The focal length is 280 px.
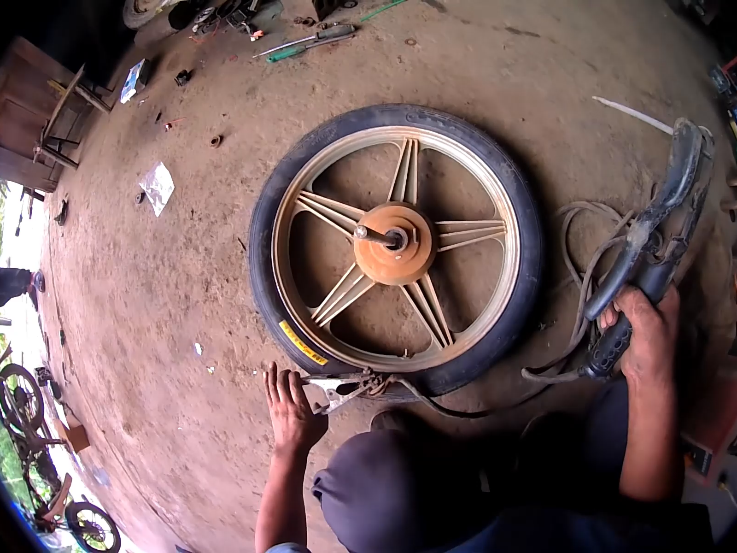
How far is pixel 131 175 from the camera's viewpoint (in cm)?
68.8

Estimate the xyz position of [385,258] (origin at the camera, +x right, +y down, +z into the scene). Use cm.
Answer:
(2.9, -3.2, 49.2)

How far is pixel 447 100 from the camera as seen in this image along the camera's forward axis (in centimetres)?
55.8

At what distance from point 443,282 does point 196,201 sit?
25.48 inches

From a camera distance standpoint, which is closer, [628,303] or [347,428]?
[628,303]

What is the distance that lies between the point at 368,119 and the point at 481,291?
418 mm

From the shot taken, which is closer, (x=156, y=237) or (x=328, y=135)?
(x=328, y=135)

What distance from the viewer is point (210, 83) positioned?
663 millimetres

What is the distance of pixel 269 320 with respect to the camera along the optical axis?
52.1 cm

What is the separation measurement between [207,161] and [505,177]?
73.0 centimetres

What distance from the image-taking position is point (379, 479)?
0.182 meters

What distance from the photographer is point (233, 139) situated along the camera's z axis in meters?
0.630

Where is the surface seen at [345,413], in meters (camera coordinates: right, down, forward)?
(-0.053, 0.303, 0.575)

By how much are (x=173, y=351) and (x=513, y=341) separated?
0.838m

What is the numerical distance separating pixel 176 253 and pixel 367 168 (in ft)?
1.815

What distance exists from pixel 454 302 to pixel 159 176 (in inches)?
34.70

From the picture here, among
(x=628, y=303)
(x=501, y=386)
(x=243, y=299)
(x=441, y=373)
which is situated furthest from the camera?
(x=243, y=299)

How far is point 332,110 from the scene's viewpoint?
0.594m

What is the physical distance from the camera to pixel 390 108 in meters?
0.501

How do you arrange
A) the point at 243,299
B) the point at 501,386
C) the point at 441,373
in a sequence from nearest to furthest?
the point at 441,373, the point at 501,386, the point at 243,299

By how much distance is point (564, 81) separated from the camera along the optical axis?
514mm

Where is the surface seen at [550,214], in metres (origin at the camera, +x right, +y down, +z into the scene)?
(0.402, -0.137, 0.526)

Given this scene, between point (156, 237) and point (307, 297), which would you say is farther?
point (156, 237)
